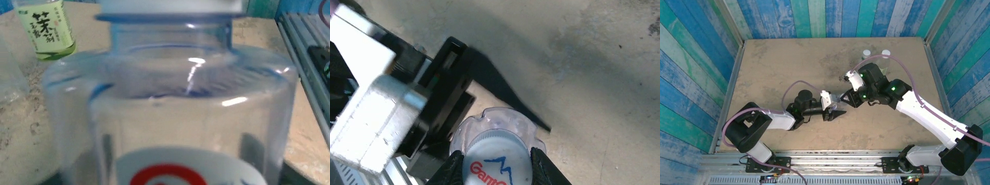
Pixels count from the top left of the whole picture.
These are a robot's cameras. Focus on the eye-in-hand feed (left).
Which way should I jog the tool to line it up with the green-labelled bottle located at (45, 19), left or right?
left

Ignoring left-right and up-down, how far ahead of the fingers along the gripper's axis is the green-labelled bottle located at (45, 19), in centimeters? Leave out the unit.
22.5

